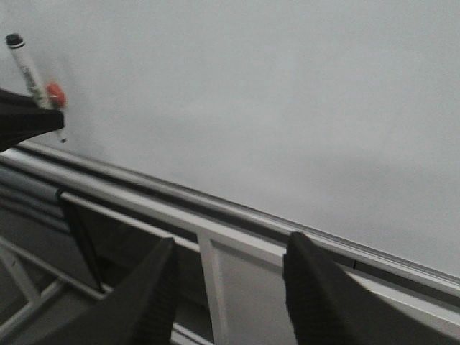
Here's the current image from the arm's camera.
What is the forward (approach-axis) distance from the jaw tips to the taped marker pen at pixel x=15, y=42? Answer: In the gripper's forward direction, the gap from the tips to the taped marker pen at pixel x=15, y=42 measures 10.3 in.
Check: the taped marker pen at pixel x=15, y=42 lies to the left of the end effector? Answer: yes
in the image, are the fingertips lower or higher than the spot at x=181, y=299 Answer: In the image, the fingertips appear higher than the spot at x=181, y=299.
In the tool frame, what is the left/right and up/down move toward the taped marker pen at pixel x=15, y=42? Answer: To center the taped marker pen at pixel x=15, y=42 on the tool axis, the gripper moves 8.0 in left and 2.4 in up.
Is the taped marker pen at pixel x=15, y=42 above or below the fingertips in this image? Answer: In the image, the taped marker pen at pixel x=15, y=42 is above the fingertips.
